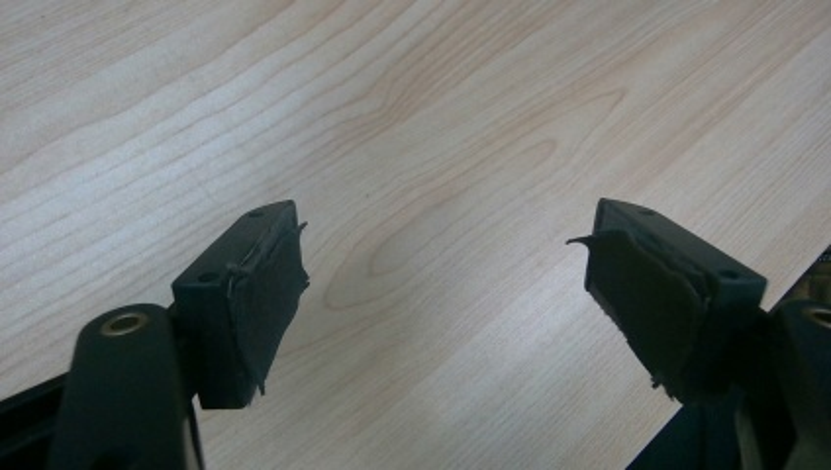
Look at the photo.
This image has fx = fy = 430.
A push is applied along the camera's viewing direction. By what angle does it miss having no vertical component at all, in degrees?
~76 deg

